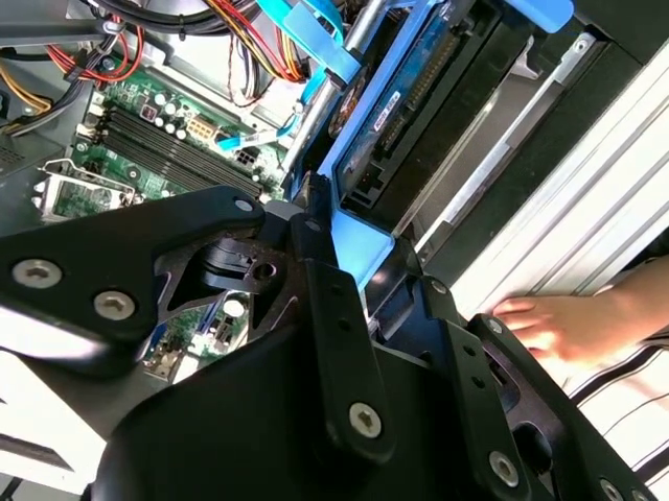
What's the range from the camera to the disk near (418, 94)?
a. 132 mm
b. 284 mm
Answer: a. 132 mm
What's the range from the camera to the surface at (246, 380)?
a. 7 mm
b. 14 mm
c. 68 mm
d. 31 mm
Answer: c. 68 mm
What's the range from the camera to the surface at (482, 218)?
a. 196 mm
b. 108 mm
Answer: a. 196 mm
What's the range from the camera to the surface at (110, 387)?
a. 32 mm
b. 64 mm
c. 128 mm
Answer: b. 64 mm
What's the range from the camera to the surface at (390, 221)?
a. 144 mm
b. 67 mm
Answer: a. 144 mm
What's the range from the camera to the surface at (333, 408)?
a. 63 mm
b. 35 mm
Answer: a. 63 mm
